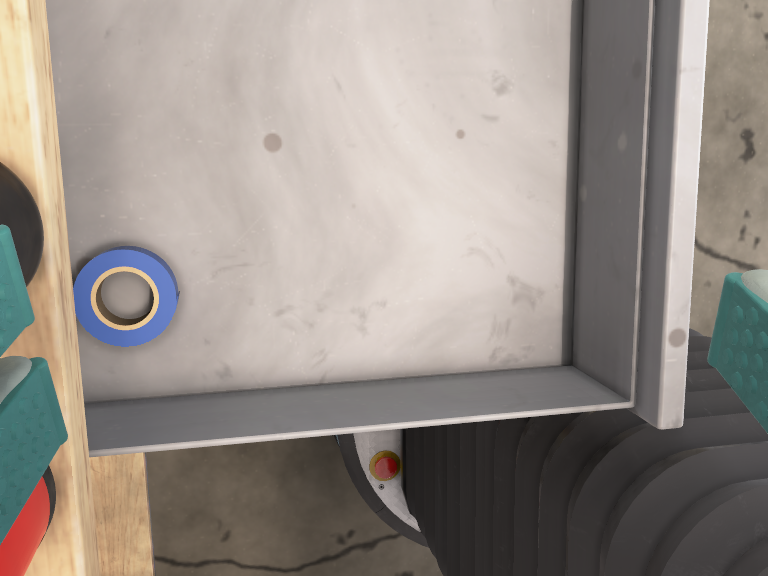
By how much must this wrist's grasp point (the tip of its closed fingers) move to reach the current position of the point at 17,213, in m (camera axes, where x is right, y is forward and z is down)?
(-0.145, 0.160, -0.036)

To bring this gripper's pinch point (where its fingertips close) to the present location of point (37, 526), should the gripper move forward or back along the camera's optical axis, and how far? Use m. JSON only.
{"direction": "forward", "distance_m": 0.174}

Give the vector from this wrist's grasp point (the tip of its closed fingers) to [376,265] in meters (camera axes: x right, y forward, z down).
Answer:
(-0.004, 0.378, -0.022)

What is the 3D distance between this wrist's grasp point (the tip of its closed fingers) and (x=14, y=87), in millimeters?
250

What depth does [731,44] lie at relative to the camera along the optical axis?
1339 millimetres

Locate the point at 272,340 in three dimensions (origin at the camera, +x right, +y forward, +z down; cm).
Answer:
(-7.6, 50.5, 3.6)

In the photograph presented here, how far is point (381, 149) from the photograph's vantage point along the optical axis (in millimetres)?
497

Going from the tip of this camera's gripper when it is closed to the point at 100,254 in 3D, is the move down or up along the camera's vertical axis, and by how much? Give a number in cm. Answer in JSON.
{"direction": "up", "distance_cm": 2.8}

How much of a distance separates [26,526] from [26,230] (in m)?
0.118

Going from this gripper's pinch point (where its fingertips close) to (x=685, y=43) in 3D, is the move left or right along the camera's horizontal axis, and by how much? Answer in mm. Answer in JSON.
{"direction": "right", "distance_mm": 168}

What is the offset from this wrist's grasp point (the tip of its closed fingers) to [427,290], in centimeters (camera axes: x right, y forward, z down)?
(3.2, 38.9, -0.5)

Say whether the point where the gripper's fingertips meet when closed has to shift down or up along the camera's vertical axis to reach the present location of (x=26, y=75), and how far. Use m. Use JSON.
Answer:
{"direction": "up", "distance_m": 0.096}

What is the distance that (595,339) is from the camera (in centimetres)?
51.6

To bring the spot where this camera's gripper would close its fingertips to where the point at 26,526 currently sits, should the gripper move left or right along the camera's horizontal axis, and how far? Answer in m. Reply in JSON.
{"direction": "left", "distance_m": 0.141}

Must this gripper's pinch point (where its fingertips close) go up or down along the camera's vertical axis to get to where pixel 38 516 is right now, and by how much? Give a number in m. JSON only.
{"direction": "down", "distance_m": 0.089}

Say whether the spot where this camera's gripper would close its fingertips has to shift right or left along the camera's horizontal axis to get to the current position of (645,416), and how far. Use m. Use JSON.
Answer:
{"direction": "right", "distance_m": 0.166}

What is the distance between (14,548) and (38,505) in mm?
36

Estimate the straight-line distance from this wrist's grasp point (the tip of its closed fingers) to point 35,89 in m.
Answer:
0.248

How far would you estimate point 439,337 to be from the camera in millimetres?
529

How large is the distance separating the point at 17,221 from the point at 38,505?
0.392 ft
